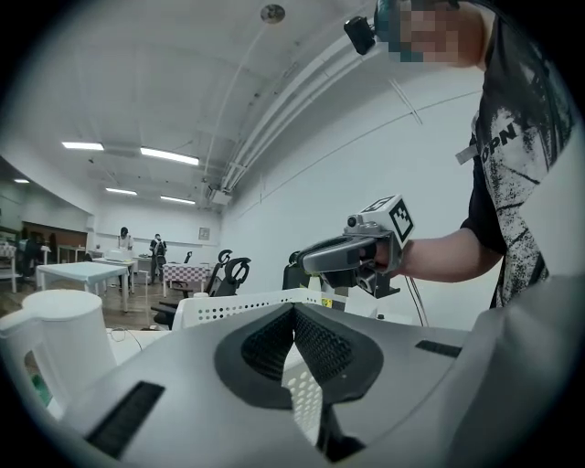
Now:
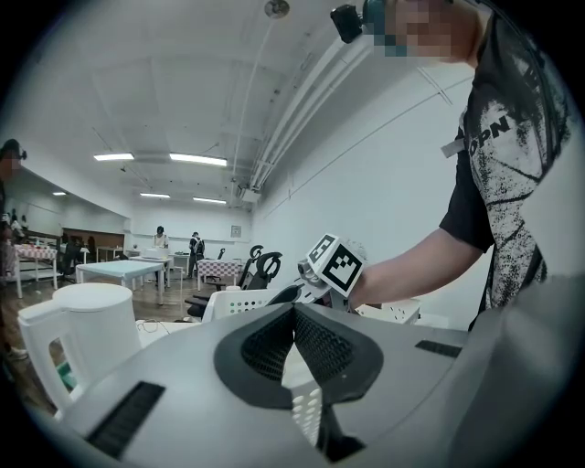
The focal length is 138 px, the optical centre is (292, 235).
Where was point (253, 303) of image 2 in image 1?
[221, 309]
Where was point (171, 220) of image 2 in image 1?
[137, 219]
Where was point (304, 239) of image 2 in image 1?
[274, 245]
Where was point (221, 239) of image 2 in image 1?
[189, 242]
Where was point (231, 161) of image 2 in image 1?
[203, 160]
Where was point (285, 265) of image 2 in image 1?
[255, 270]
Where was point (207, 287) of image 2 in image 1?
[174, 293]
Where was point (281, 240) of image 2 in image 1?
[251, 245]
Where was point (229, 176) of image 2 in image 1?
[200, 176]
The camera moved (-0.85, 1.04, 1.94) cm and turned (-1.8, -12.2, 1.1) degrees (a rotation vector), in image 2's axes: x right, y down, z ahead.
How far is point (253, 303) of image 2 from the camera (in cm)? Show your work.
Same point in image 1: (221, 309)
Lens distortion: too large to triangulate
Depth ~ 30.3 cm
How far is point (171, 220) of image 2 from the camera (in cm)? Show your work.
Same point in image 1: (137, 219)
Lens distortion: too large to triangulate
Depth ~ 451.0 cm
